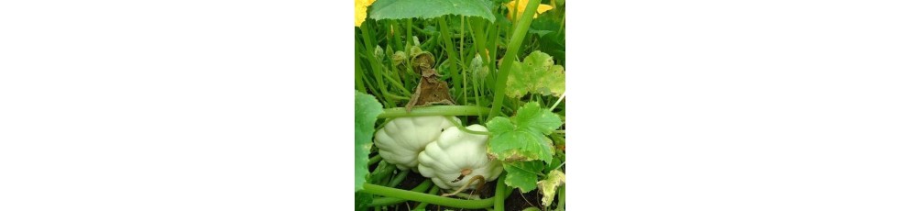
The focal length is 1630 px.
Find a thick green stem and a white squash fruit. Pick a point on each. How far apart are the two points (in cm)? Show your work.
Thick green stem: pixel (434, 112), depth ≈ 283.4 cm
White squash fruit: pixel (409, 138), depth ≈ 284.5 cm
Difference in the image plane ≈ 6.5 cm
Depth difference = 284.5 − 283.4 = 1.1 cm
Straight-line distance = √(difference in the image plane² + depth difference²) = √(6.5² + 1.1²) = 6.6 cm
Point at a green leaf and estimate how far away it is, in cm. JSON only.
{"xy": [364, 134], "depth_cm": 265.9}
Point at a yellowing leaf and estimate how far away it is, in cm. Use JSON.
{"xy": [524, 135], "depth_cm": 280.3}
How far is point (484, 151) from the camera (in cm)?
286.0
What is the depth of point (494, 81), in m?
2.90
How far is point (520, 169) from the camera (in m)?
2.87
